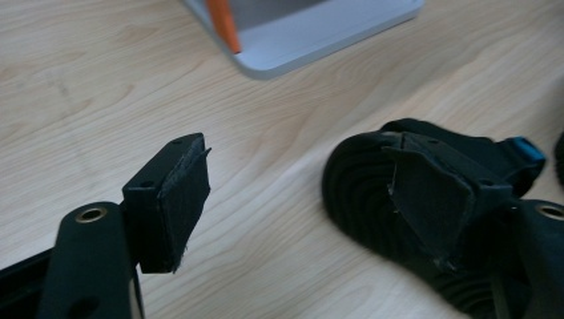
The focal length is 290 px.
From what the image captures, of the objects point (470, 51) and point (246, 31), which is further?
point (470, 51)

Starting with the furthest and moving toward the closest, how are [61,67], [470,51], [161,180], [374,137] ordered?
[470,51]
[61,67]
[374,137]
[161,180]

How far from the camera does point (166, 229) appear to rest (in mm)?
75

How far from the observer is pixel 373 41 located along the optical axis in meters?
0.305

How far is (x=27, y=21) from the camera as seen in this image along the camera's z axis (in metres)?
0.263

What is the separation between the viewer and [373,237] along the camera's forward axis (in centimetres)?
17.6

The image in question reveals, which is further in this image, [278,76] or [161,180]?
[278,76]

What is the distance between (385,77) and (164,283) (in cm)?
25.2

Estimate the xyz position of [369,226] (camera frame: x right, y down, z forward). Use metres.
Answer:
(0.054, 0.041, 0.175)

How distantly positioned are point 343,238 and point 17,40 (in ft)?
1.047

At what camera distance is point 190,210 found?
3.55 inches

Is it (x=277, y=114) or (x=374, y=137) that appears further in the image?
(x=277, y=114)

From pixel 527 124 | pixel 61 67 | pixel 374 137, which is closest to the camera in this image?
pixel 374 137

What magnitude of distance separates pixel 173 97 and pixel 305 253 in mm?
161

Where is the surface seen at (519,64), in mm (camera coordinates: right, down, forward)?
(263, -104, 314)

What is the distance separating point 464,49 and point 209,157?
30.3cm

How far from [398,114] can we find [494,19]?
241 mm

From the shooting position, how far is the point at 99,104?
8.86 inches

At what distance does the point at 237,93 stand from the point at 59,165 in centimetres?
13.9

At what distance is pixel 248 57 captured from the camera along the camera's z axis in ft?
0.838

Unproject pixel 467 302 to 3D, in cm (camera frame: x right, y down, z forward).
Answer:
(10.9, 8.4, 16.6)

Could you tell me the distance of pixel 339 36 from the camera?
0.287 metres

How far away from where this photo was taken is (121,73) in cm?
24.4
